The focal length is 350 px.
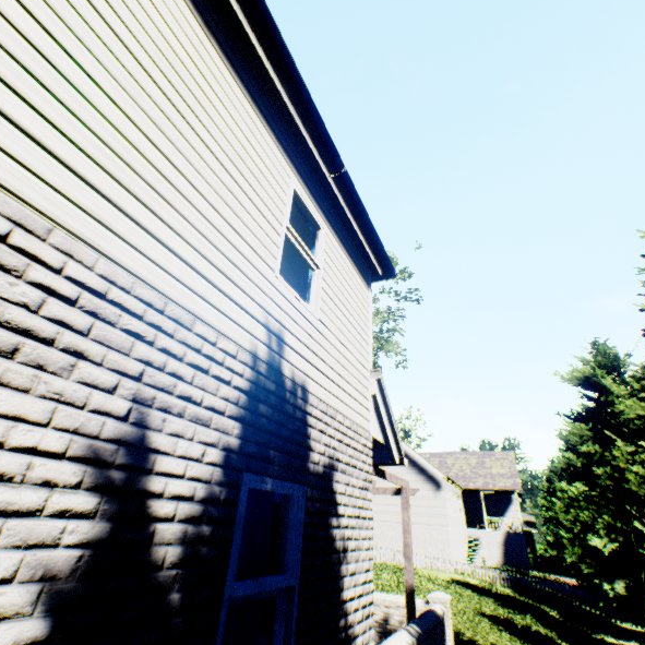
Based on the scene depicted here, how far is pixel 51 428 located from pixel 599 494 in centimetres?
1974

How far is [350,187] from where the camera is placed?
213 inches

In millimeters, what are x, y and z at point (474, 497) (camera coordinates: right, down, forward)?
(15735, 18147, 36966)

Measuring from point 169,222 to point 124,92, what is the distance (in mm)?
878

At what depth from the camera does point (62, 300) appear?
176cm

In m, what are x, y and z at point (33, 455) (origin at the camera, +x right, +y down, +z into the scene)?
(-1.29, 0.59, 1.55)

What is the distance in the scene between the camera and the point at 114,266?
2.04 meters

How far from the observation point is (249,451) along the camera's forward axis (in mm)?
2871

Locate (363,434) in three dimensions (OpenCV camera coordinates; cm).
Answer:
(61, 168, 530)

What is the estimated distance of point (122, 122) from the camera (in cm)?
225

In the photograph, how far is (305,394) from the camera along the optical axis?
387 centimetres

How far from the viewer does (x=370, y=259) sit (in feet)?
22.4

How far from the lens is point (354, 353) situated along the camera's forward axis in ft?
18.1

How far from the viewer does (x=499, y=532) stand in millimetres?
32807

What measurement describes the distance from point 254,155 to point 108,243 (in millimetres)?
2225

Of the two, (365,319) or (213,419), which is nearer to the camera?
(213,419)

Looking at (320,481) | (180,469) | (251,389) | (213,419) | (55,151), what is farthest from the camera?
(320,481)

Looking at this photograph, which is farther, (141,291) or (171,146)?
(171,146)

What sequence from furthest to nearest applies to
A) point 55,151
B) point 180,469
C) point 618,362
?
point 618,362 → point 180,469 → point 55,151

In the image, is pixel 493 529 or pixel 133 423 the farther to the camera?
pixel 493 529

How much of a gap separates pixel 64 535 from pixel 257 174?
3346 mm

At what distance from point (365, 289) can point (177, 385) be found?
4781mm

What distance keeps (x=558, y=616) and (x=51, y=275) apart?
26.5m
